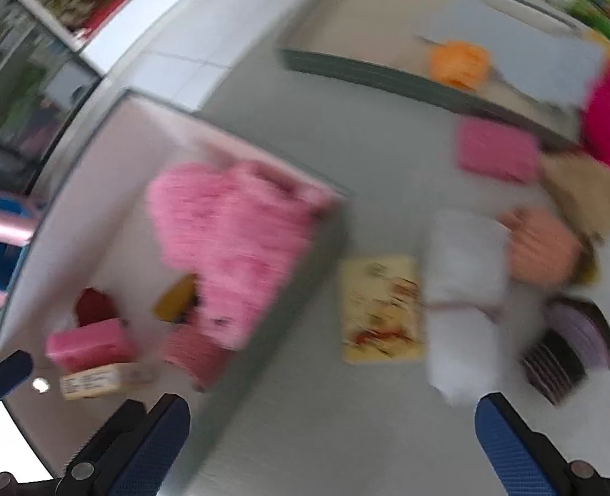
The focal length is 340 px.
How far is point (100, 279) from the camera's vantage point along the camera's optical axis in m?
0.295

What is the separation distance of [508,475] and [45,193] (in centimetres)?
158.6

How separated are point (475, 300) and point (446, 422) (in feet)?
0.320

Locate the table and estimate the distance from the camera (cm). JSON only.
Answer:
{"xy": [340, 476], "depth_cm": 21.6}

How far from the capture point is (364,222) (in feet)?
0.859

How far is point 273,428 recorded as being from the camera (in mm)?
234

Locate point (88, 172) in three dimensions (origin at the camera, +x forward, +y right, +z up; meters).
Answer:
(0.232, -0.174, 0.067)

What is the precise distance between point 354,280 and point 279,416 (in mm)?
118

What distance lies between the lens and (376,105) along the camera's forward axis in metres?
0.287

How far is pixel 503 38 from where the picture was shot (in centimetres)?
27.3

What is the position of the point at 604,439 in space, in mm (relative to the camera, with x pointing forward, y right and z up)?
(173, 258, -153)

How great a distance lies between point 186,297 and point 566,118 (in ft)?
1.160

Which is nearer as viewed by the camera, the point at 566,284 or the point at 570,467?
the point at 570,467

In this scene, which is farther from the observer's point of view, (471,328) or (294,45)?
(294,45)

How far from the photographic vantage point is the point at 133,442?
7.2 centimetres

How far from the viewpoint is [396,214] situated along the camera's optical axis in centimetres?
25.8

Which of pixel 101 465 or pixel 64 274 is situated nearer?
pixel 101 465

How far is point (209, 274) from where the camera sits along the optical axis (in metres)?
0.204
